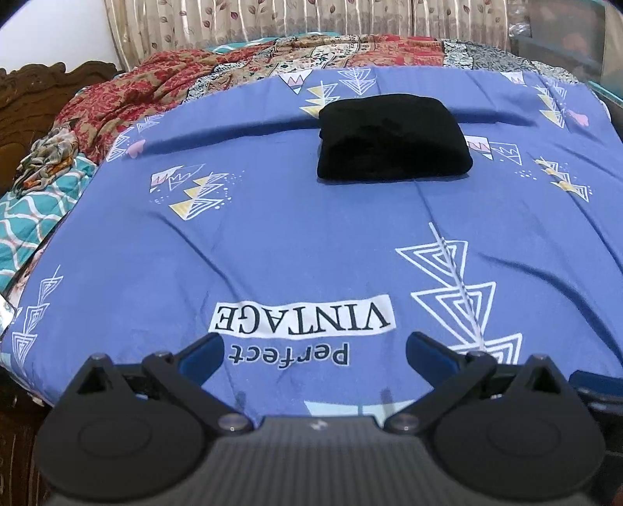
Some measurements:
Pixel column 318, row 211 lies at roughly 34.9 cm from the camera.
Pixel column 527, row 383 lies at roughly 6.7 cm from the camera.
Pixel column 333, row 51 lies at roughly 65.0 cm from the camera.
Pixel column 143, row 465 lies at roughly 3.9 cm from the camera.
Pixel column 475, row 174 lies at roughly 36.4 cm from the camera.
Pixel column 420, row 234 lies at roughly 29.8 cm from the camera.
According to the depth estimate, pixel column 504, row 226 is 28.2 cm from the camera.
